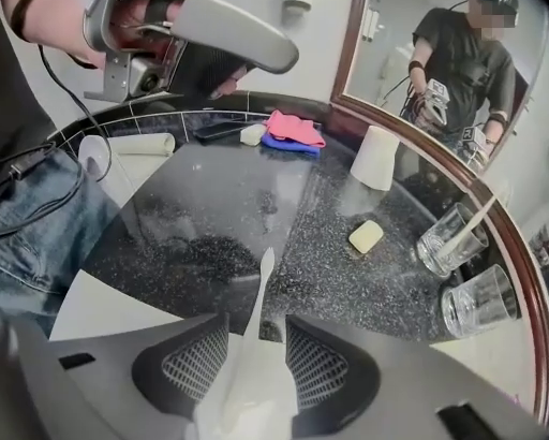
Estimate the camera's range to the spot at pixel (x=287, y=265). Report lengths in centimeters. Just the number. 18.0
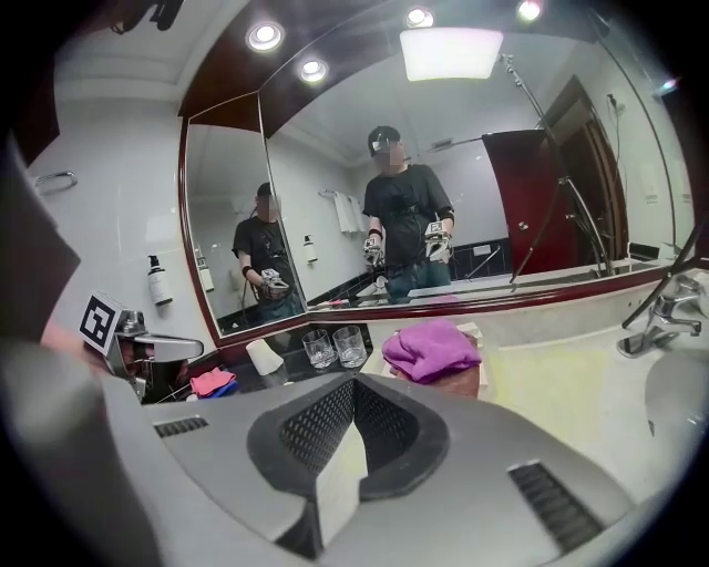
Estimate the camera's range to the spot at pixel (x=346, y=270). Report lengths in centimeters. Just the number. 141.2
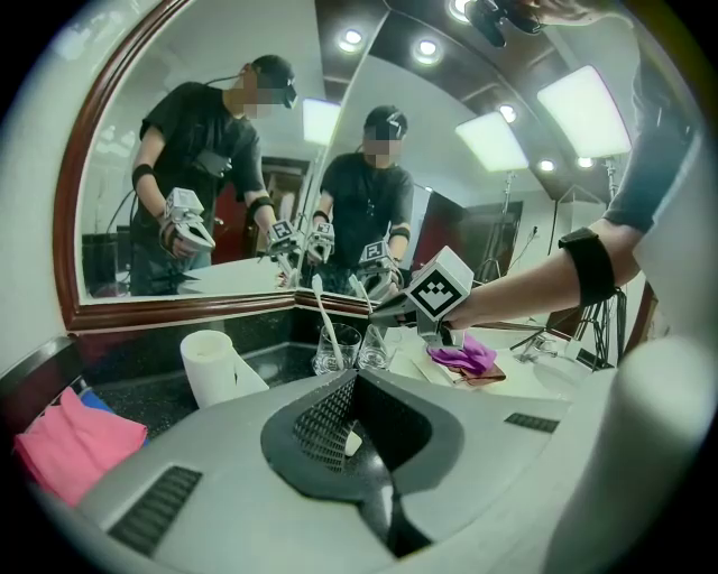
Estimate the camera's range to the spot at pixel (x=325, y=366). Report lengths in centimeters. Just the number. 28.4
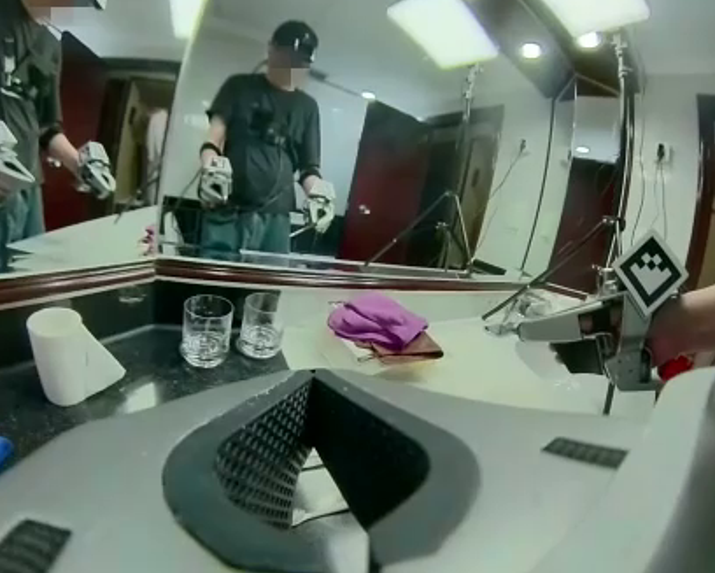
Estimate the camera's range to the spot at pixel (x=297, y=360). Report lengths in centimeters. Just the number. 47.0
